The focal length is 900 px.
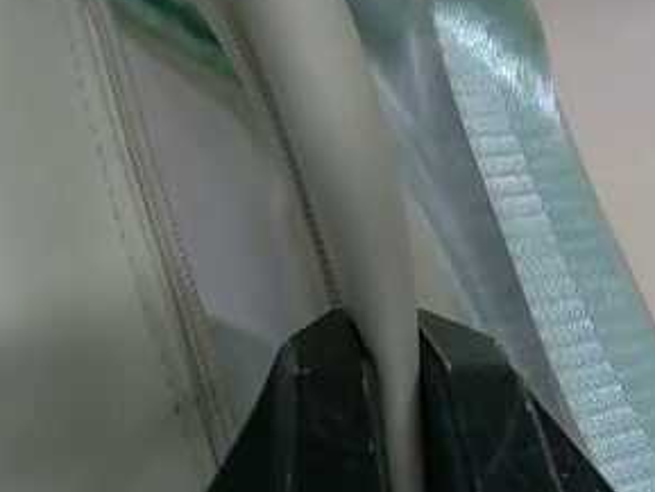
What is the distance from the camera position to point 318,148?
87mm

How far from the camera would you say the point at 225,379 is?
0.343 feet

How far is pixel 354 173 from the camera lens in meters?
0.085

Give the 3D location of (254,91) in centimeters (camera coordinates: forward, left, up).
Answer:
(10.1, 0.8, 1.7)

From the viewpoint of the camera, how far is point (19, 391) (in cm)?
11.0

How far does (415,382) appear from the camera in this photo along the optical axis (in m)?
0.080

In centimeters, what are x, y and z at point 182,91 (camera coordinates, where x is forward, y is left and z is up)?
(12.4, 2.0, 2.1)

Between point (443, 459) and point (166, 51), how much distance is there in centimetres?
7.9

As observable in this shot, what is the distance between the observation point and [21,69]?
0.415ft

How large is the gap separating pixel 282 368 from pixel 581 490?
0.026 meters

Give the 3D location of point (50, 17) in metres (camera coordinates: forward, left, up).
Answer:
(0.128, 0.039, 0.033)

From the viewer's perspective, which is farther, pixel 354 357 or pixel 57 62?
pixel 57 62

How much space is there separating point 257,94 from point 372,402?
0.136 feet

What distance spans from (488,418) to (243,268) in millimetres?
47

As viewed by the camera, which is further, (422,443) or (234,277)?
(234,277)

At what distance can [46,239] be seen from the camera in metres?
0.117

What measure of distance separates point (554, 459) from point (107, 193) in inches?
2.79

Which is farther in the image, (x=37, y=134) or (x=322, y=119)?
(x=37, y=134)

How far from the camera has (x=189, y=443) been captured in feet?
0.335

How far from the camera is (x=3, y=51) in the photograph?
128 millimetres
